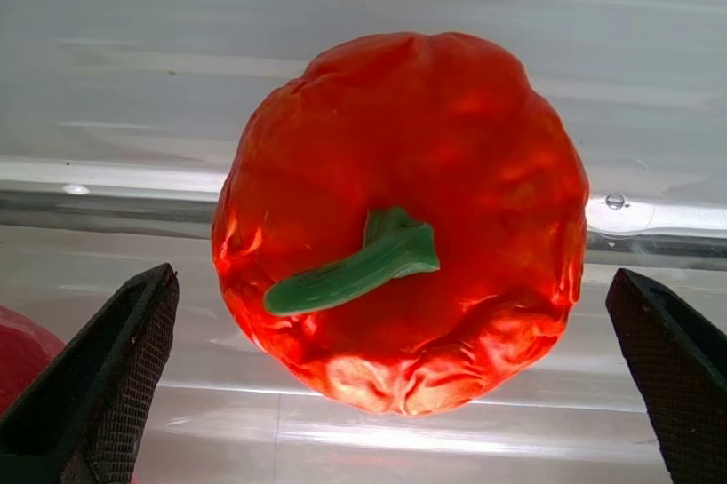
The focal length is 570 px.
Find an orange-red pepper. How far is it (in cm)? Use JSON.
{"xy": [400, 220], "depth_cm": 9.9}
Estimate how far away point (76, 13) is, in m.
0.167
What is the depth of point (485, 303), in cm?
10.4
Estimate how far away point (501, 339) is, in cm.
10.6
